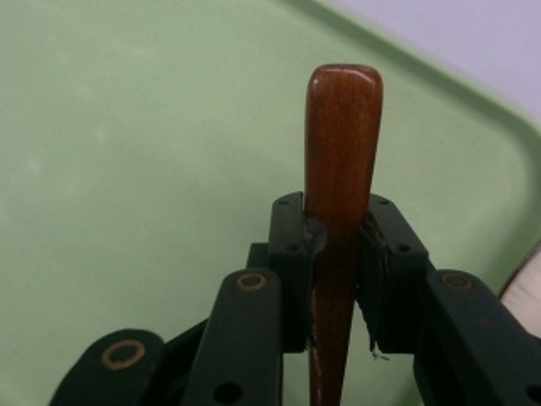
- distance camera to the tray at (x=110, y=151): 19.8 cm
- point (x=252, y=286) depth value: 7.1 cm
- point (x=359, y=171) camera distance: 8.3 cm
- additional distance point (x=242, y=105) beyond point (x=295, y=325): 10.6 cm
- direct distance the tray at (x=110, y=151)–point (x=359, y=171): 15.6 cm
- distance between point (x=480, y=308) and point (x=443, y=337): 0.9 cm
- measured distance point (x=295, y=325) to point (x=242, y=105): 13.0 cm
